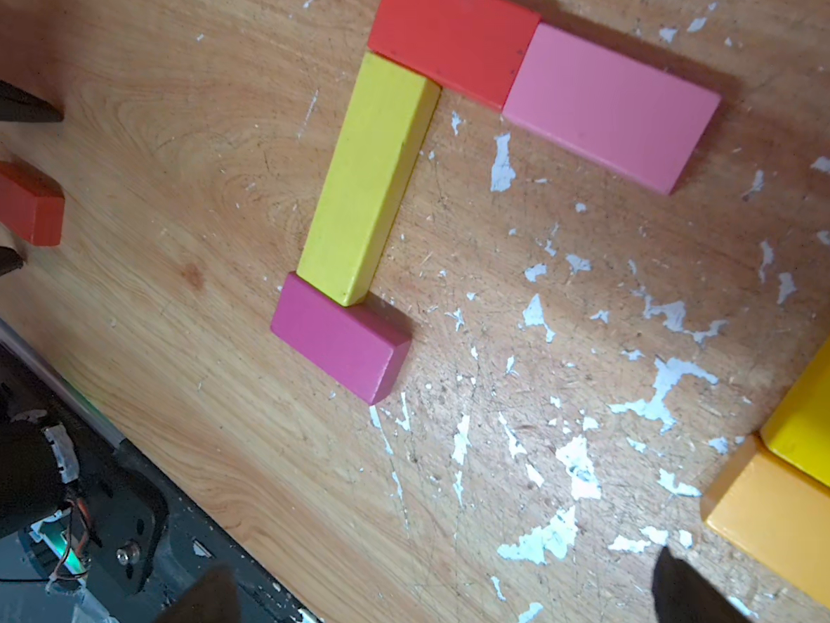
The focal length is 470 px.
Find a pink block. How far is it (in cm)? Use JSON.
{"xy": [623, 112], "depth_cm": 14.6}
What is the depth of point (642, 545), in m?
0.175
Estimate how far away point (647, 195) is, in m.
0.160
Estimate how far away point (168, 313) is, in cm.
26.4
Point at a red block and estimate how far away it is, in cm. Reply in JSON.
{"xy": [444, 27], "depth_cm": 16.5}
